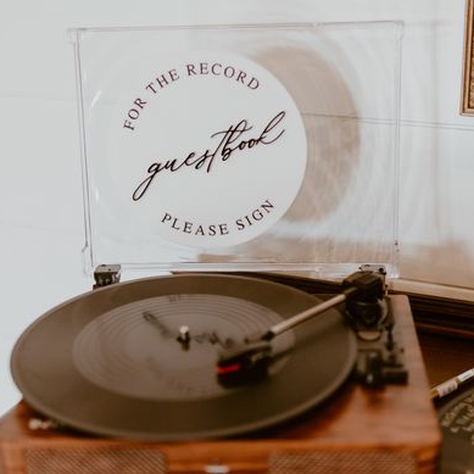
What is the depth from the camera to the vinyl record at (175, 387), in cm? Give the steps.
Edges: (10, 359), (356, 359)
True span across the view ≈ 35.4 cm
Span in pixels = 356 − 10 = 346 px
Focal length ≈ 860 px
Distance from the camera = focal length × true span ÷ span in pixels = 860 × 35.4 ÷ 346 = 88.0 cm
